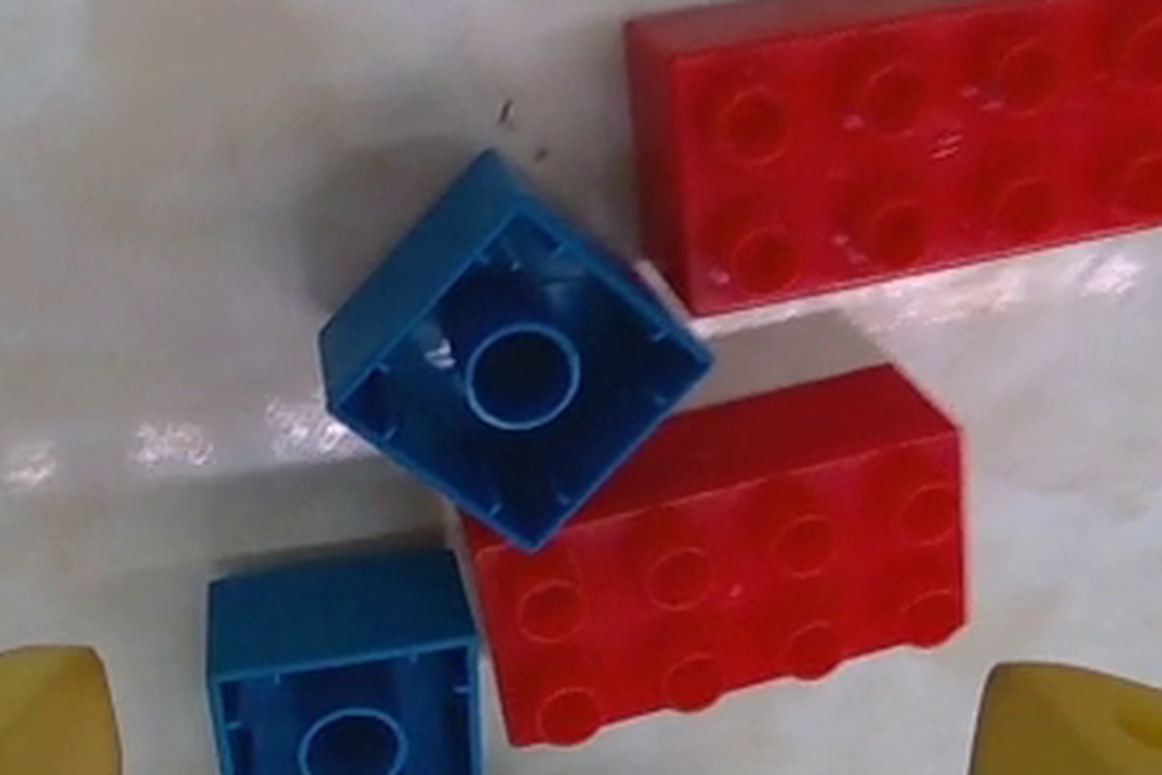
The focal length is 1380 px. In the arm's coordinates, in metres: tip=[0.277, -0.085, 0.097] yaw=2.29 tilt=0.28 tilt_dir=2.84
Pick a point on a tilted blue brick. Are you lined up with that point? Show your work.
Tilted blue brick: at (514, 343)
Spot straight below the gripper: (408, 361)
Gap right in the image ≈ 0.013 m
Gap up in the image ≈ -0.001 m
Image right, in the arm's axes = (cos(yaw), sin(yaw)) = (cos(2.29), sin(2.29)) = (-0.659, 0.752)
Image up, in the arm's axes = (-sin(yaw), cos(yaw)) = (-0.752, -0.659)
Move = gap right × image right + gap up × image up = 0.013 × (-0.659, 0.752) + (-0.001) × (-0.752, -0.659) = (-0.008, 0.010) m
Goal = tip + move = (0.277, -0.085) + (-0.008, 0.010) = (0.269, -0.075) m
Length of the move = √((-0.008)² + 0.010²) = 0.013 m
Lined up (within 0.02 m)? 0.013 < 0.02, so yes
